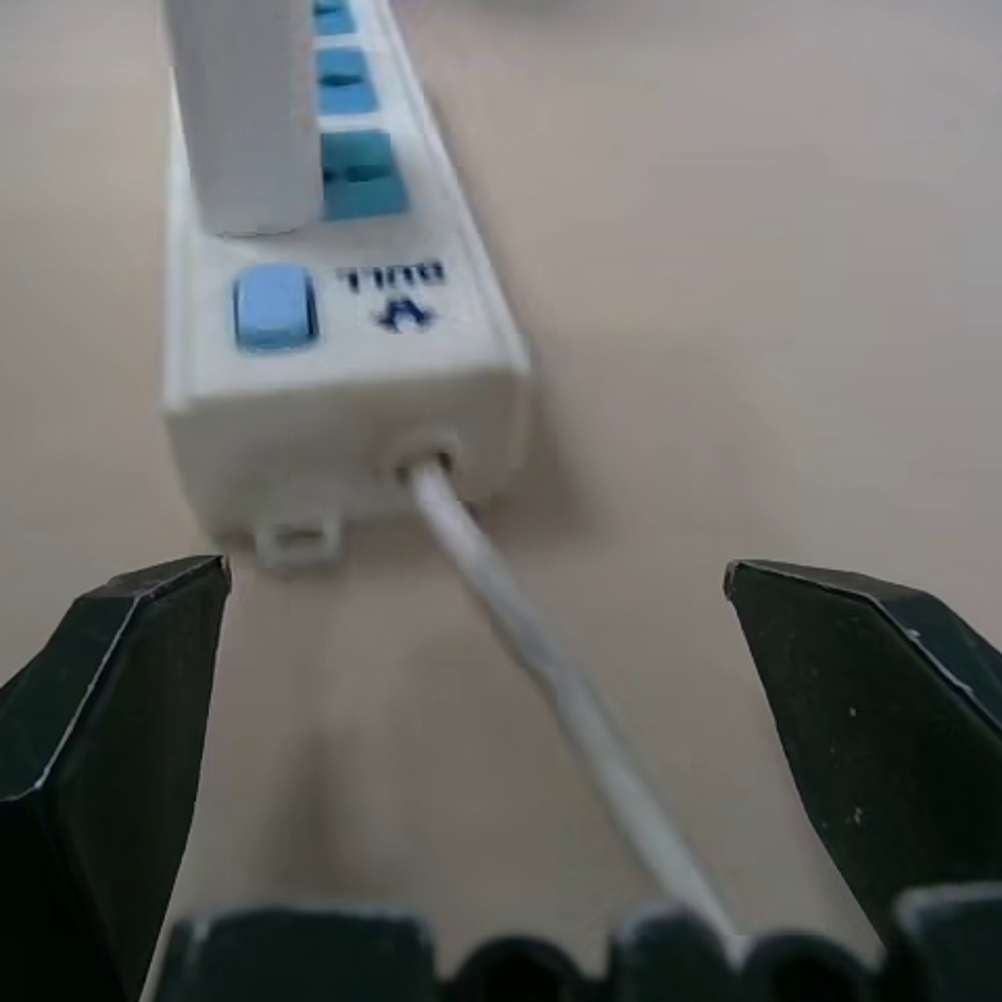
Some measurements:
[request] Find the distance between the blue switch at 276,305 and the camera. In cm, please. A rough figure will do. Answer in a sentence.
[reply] Relative to the camera, the blue switch at 276,305 sits at a depth of 13 centimeters.
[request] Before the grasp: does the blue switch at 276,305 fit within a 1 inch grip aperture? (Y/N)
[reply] Y.
